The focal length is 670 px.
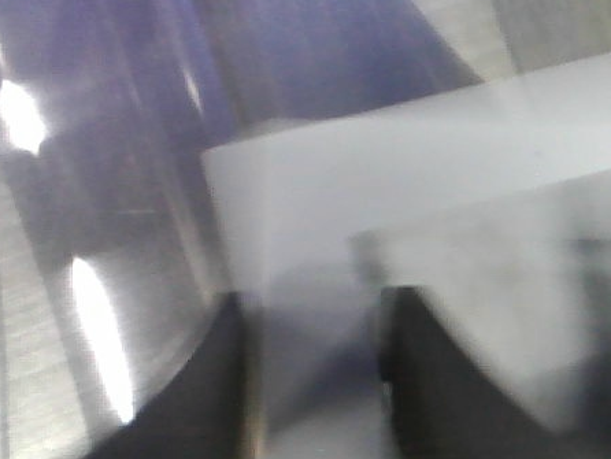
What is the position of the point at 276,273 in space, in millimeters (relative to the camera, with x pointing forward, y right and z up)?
(130, -6, -8)

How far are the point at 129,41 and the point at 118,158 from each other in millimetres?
29

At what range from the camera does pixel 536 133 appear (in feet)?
0.444

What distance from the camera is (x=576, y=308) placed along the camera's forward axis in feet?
0.441

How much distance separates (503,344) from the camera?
0.135 meters

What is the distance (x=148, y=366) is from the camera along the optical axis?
0.579 ft

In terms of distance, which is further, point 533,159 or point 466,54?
point 466,54

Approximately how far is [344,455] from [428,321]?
0.036 meters

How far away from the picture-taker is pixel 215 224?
0.178m

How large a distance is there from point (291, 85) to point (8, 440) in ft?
0.365

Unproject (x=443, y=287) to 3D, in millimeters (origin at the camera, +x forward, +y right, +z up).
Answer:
(133, 27, -11)

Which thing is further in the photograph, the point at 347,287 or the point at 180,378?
the point at 347,287

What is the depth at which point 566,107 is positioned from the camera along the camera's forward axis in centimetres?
13.7

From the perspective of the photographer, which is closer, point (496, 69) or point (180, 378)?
point (180, 378)

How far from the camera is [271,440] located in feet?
0.420

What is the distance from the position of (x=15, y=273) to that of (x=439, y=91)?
122mm

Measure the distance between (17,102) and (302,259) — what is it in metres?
0.088

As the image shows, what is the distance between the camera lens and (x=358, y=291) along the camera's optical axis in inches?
5.06

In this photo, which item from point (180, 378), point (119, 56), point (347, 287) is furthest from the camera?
point (119, 56)

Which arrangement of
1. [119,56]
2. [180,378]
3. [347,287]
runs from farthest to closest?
[119,56]
[347,287]
[180,378]

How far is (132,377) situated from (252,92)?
0.077 m

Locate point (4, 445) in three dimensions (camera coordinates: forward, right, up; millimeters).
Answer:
(175, -73, -52)

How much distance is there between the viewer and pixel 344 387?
0.127 m
